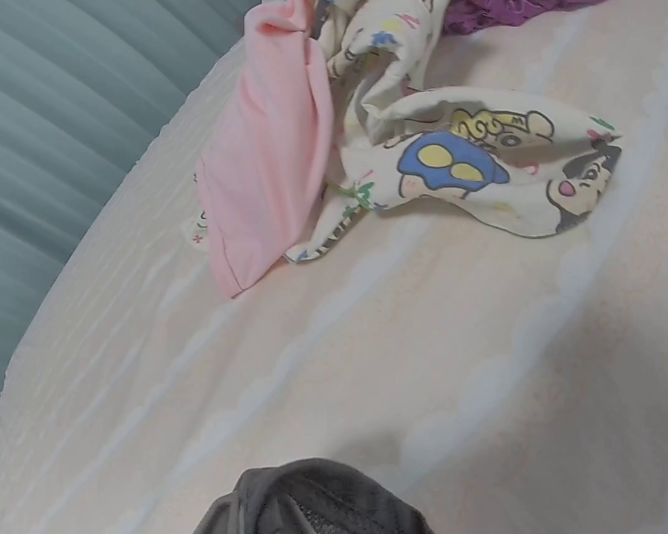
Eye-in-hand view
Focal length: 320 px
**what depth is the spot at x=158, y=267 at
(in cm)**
32.1 cm

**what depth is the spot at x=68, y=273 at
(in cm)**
74.5 cm

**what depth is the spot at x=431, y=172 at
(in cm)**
13.8 cm

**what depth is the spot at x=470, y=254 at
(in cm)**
14.5 cm

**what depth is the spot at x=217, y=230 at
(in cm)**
22.4 cm

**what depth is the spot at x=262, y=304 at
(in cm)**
19.4 cm

